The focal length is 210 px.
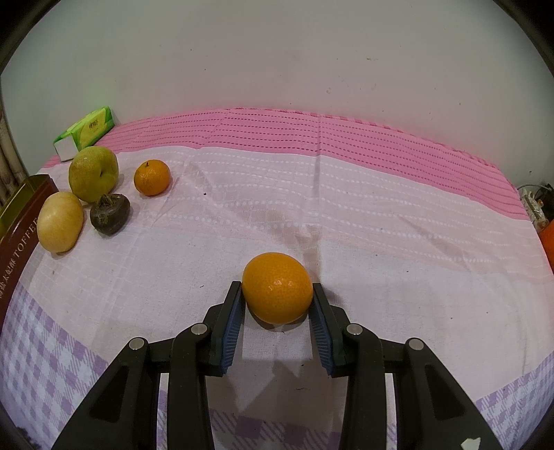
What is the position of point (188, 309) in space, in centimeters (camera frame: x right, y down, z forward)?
(-5.4, 4.7, 11.8)

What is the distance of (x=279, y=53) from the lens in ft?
0.835

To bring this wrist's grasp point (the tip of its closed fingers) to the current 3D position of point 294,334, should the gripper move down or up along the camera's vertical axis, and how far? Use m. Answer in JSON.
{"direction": "down", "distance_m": 0.019}

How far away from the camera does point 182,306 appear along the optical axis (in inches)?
4.68

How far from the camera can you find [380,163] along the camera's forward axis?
23.5 centimetres

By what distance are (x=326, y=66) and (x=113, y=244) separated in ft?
1.246

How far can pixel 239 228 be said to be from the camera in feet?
0.526

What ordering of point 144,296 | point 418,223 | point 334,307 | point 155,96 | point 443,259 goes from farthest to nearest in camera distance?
1. point 155,96
2. point 418,223
3. point 443,259
4. point 144,296
5. point 334,307

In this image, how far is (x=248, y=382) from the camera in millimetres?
92

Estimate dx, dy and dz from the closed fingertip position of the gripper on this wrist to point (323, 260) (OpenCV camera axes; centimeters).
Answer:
(2.9, -2.0, 0.5)

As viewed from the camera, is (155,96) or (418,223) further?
(155,96)

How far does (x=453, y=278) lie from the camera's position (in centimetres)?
12.9

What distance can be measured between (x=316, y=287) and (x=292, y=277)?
0.062 feet

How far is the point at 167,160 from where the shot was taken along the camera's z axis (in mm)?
229

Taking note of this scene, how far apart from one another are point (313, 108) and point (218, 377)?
389 millimetres

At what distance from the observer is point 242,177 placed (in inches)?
7.97

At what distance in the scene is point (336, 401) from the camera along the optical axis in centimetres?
8.2

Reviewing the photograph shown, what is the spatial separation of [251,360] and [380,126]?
1.274 ft

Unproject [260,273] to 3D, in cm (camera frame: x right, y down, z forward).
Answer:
(-0.8, 2.0, 10.5)

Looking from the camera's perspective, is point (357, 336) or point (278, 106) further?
point (278, 106)

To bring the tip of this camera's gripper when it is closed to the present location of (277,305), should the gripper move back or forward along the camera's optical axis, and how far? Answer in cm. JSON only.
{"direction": "back", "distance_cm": 3.1}

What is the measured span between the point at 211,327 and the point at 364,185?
19.1cm

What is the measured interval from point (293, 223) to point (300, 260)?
1.24 inches

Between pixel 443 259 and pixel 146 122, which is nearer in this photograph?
pixel 443 259

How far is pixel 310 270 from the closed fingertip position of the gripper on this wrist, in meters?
0.025

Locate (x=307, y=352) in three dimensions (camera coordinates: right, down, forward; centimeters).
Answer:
(1.7, 6.4, 10.1)

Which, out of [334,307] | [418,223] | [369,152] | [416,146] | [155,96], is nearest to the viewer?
[334,307]
